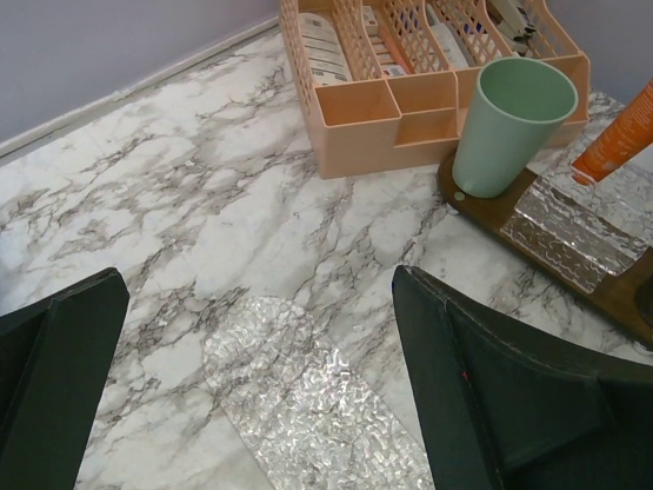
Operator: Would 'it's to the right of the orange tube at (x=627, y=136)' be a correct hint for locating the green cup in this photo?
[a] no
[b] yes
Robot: a
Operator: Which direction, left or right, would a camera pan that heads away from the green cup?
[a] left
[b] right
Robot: a
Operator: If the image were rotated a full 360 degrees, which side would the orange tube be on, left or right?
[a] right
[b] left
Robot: a
